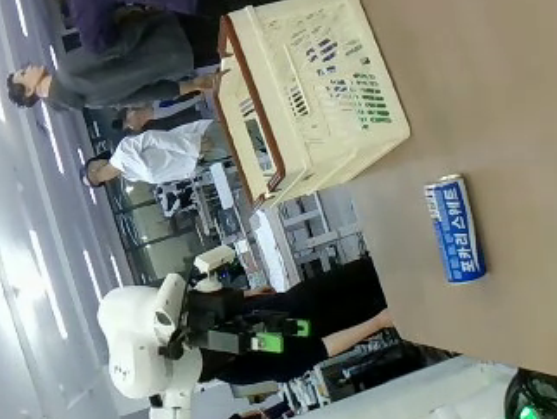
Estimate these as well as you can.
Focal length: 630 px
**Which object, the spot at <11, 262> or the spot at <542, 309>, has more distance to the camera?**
the spot at <11, 262>

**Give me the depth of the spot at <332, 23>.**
89.6 cm

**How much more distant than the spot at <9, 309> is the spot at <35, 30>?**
250.9 cm

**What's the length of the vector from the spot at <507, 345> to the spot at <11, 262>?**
406.9 cm

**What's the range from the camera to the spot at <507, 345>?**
77.9 cm

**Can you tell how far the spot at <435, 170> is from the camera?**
85.8 cm

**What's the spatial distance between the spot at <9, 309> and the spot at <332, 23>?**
360.5 cm

